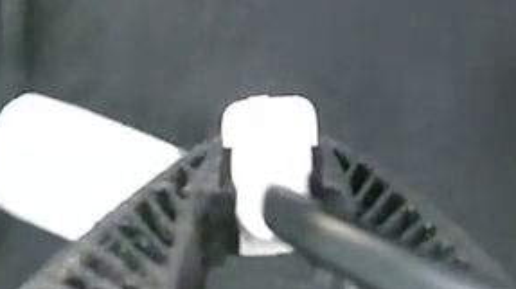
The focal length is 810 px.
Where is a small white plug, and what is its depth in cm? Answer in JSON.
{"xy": [270, 128], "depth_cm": 13.0}
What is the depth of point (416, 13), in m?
0.226
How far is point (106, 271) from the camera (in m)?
0.100
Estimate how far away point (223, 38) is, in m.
0.229
